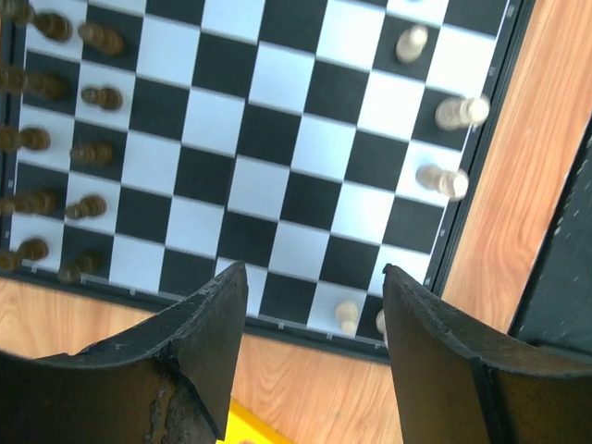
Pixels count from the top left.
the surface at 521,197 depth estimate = 27.7 centimeters
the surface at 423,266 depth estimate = 27.1 centimeters
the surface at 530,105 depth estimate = 26.4 centimeters
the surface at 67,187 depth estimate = 27.7 centimeters
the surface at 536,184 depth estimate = 27.4 centimeters
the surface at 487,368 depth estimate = 6.0 centimeters
